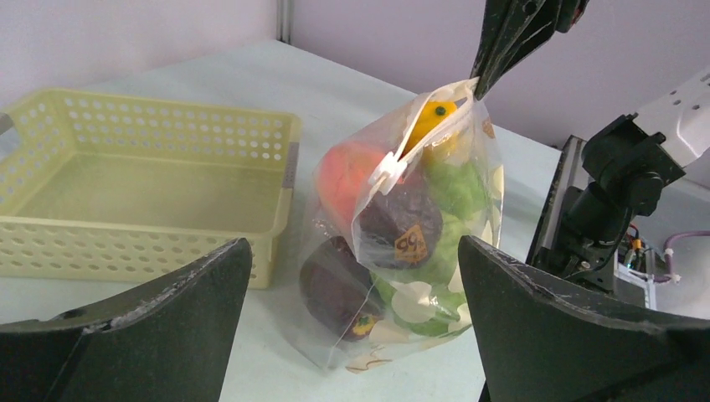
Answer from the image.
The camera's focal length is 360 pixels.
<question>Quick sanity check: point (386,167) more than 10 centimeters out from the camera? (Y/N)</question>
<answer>Y</answer>
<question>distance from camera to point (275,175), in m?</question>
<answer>about 0.476 meters</answer>
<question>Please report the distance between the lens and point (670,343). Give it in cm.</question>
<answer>about 4.9 centimeters</answer>
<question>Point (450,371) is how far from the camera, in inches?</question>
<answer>about 12.4 inches</answer>
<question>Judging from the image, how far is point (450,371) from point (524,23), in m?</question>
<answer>about 0.287 meters</answer>
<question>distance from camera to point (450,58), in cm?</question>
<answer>about 75.3 centimeters</answer>
